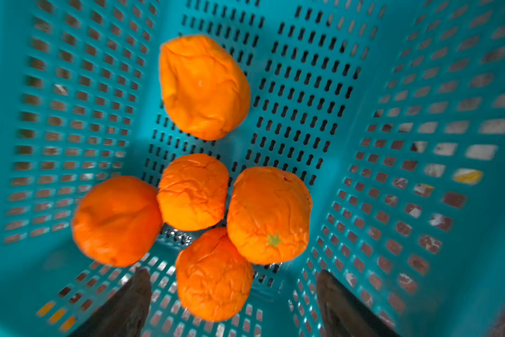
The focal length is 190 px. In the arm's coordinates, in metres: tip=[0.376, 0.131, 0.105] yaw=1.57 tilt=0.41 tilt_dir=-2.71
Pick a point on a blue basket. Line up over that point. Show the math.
Blue basket: at (434, 87)
Where the gripper would land: (241, 247)
Gap right in the picture ≈ 0.109 m
Gap up in the picture ≈ 0.094 m
Picture right, in the arm's axes = (cos(yaw), sin(yaw)) = (cos(1.57), sin(1.57)) = (0.001, 1.000)
Picture up, in the arm's axes = (-sin(yaw), cos(yaw)) = (-1.000, 0.001)
Move = gap right · picture right + gap up · picture up = 0.109 · (0.001, 1.000) + 0.094 · (-1.000, 0.001) = (-0.094, 0.109) m
New position = tip + move = (0.376, 0.131) + (-0.094, 0.109) = (0.282, 0.240) m
Distance to move = √((-0.094)² + 0.109²) = 0.144 m
Lined up to begin with (within 0.02 m)? 0.144 ≥ 0.02, so no
